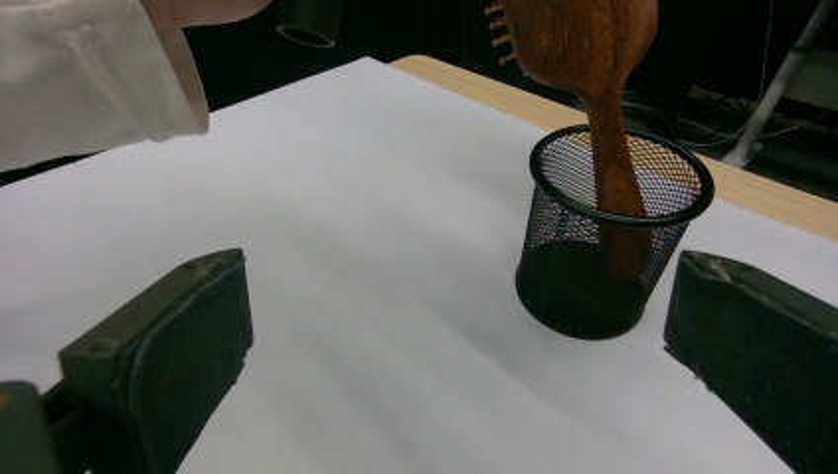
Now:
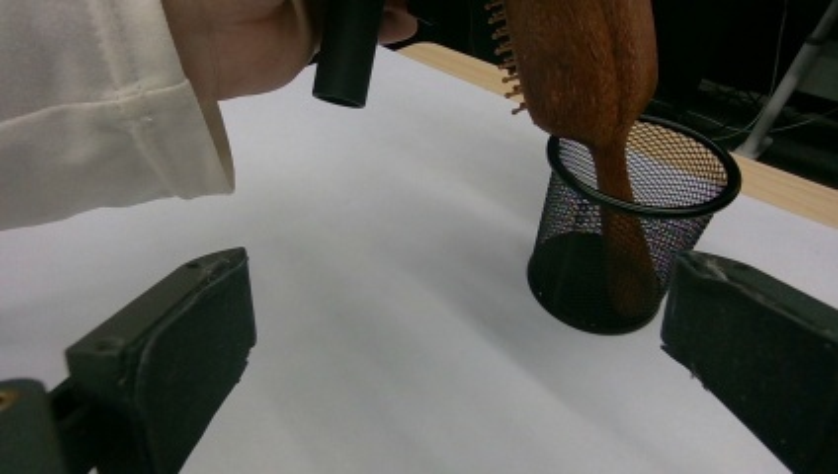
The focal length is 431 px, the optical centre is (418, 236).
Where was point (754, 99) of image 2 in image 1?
[743, 106]
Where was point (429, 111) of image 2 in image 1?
[421, 123]
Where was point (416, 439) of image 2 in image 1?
[407, 446]
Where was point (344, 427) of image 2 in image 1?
[337, 435]
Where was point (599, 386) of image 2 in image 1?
[587, 391]
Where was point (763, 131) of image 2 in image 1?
[753, 137]
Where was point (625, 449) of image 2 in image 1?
[612, 452]
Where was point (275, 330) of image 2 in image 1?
[269, 341]
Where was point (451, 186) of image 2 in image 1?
[442, 197]
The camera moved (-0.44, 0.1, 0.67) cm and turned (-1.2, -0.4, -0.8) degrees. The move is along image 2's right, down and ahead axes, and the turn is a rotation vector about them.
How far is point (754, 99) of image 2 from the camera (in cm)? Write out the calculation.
In image 1: (743, 106)
Lens distortion: small
Without the rotation = (743, 106) rotated by (1.2, 0.4, 0.8) degrees = (752, 100)
Parallax in x = 752 − 754 = -2 px, too small to triangulate
Depth by eye ≈ 157.8 cm
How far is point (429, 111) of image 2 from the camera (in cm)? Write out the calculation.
In image 1: (421, 123)
Lens distortion: small
Without the rotation = (421, 123) rotated by (1.2, 0.4, 0.8) degrees = (426, 113)
Parallax in x = 426 − 429 = -3 px, too small to triangulate
Depth by eye ≈ 44.8 cm
